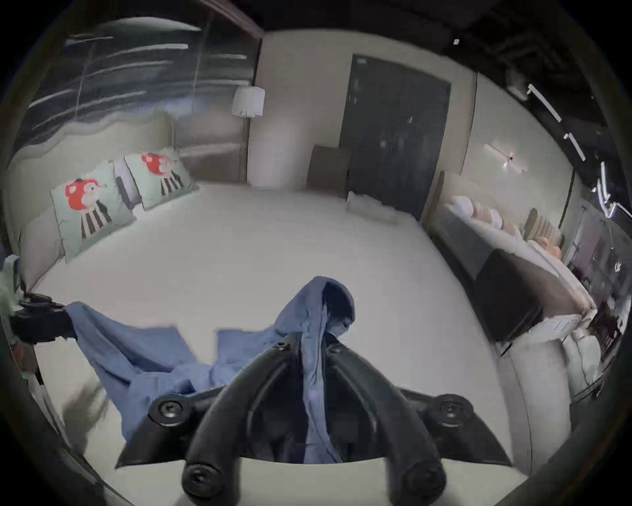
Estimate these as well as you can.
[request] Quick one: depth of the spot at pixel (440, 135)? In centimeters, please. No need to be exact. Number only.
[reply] 192
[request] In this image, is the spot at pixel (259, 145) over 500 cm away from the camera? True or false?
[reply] false
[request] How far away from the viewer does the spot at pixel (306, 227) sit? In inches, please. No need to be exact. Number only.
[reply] 29
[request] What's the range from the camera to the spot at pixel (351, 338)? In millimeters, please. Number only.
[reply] 341
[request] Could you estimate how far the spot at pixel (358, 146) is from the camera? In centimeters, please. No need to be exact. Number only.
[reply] 227
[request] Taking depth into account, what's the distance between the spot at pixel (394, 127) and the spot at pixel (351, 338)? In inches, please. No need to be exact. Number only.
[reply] 108
